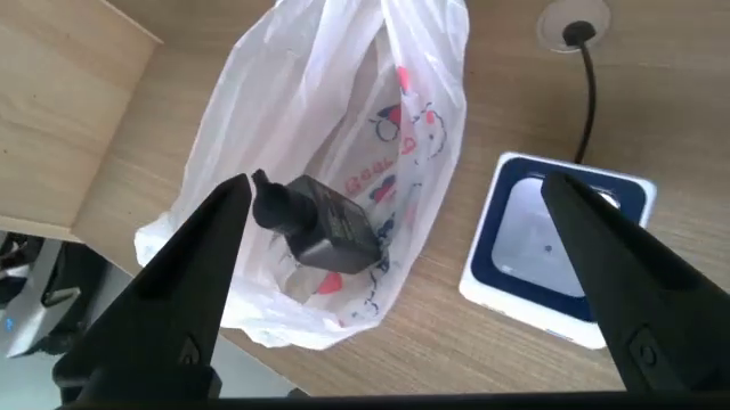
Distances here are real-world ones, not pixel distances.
Question: How far is point column 74, row 68 from point column 63, row 263? Tell me briefly.
Answer: Around 1273 millimetres, point to point.

Question: Between the bag at column 341, row 125 and the bottle at column 322, row 223, which is nearer the lens? Tell me briefly.
Answer: The bottle, by the look of it.

Question: Find which of point column 63, row 263 and point column 78, row 363 lies farther from the camera. Answer in a sentence.
Answer: Point column 63, row 263, it's more distant.

Question: Estimate the camera's range to point column 74, row 68. Answer in a sentence.
Answer: Point column 74, row 68 sits about 516 millimetres away.

Question: Say whether point column 488, row 218 is located less than 500 millimetres from the camera that shot this. (yes/no)
Answer: yes

Question: Are the camera and point column 434, row 271 less than 650 millimetres apart? (yes/no)
Answer: yes

Question: Is the distance from the camera to point column 265, row 313 greater than the distance to point column 436, row 173? (yes/no)
Answer: no

Question: Estimate the true distance between the bag at column 341, row 125 and the bottle at column 322, row 223. Answer in a sentence.
Answer: My estimate is 165 millimetres.

